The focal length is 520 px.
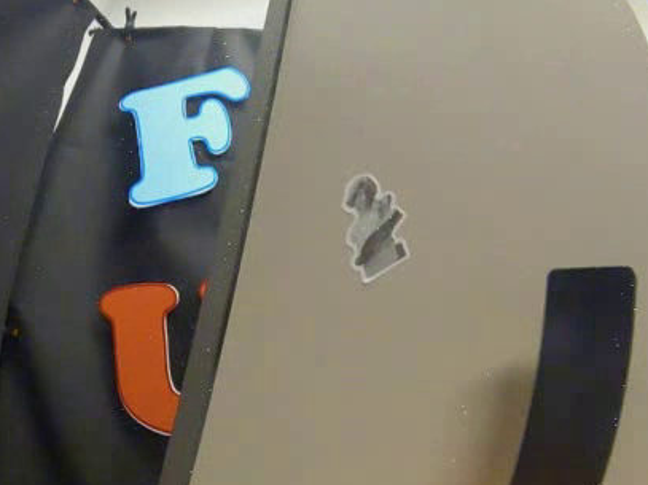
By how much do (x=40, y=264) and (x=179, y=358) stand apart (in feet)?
1.074

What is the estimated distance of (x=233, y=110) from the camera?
965 mm

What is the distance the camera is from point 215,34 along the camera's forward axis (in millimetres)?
1055

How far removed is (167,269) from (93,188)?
25.0 centimetres

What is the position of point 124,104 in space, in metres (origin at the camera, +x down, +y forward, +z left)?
(-0.345, 0.986, 0.405)

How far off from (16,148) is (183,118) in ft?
1.098

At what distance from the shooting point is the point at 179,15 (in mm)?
1693

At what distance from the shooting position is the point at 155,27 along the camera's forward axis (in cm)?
108.8

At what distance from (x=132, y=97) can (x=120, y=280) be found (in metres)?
0.454

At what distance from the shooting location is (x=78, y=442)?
29.30 inches

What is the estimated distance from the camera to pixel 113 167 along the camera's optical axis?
939 millimetres

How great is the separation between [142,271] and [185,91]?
17.14 inches

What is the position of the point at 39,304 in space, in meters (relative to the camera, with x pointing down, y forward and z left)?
(0.122, 0.794, 0.503)

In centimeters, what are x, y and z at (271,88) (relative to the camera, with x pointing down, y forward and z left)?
(-12.4, 34.4, 3.2)

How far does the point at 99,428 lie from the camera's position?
761 mm

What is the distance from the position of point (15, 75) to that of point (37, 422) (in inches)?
29.61

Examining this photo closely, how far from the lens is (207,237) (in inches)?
34.89

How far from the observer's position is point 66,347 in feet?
2.586
